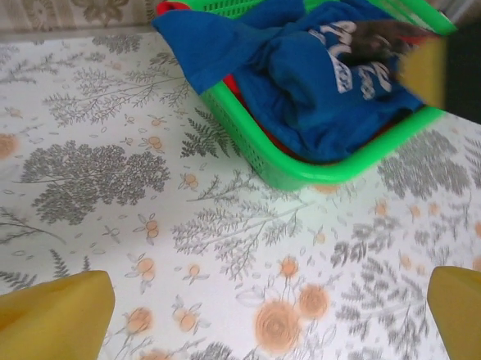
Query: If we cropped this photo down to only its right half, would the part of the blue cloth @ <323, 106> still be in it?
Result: Yes.
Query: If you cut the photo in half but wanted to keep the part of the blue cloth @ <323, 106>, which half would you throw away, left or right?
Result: Left.
